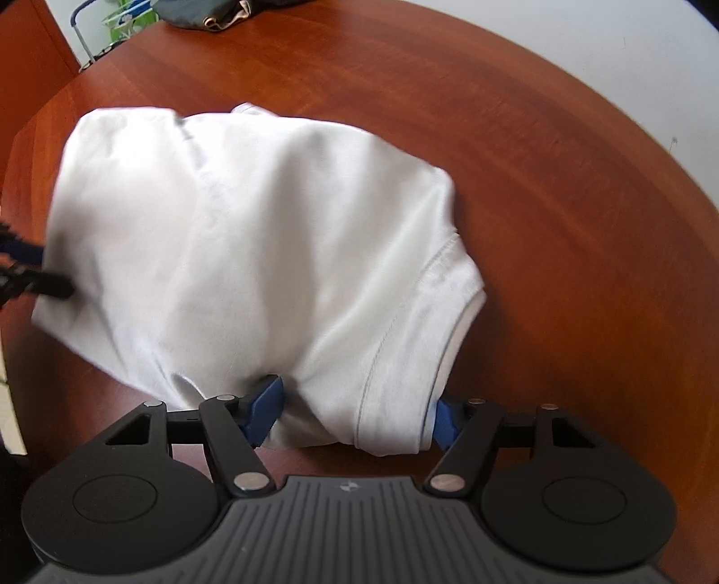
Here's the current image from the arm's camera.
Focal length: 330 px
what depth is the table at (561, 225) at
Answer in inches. approx. 8.7 inches
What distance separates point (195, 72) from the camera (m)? approx. 0.360 metres
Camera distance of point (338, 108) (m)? approx. 0.288 metres
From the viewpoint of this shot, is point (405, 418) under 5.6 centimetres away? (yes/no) no
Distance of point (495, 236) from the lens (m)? approx. 0.223 metres
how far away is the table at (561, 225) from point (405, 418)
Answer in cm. approx. 21.3 centimetres
